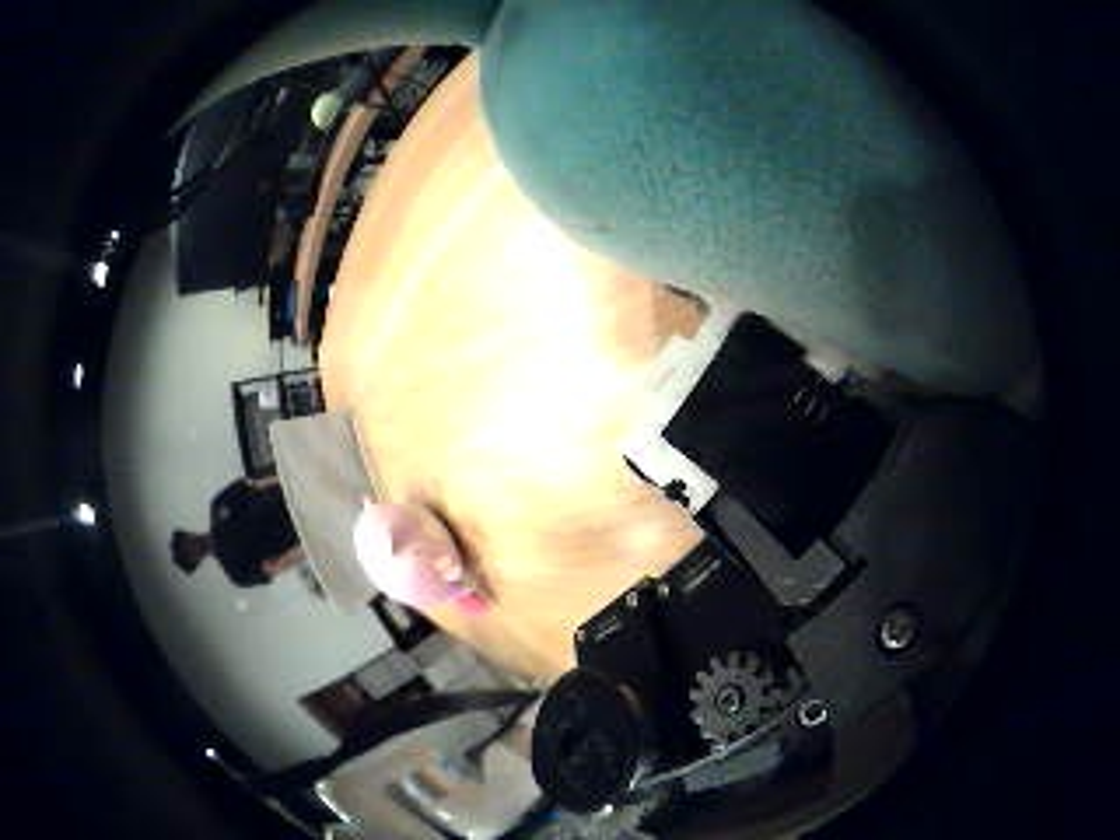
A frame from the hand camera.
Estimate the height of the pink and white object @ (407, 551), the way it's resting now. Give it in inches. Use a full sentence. As it sits, the pink and white object @ (407, 551) is 3.4 inches tall.
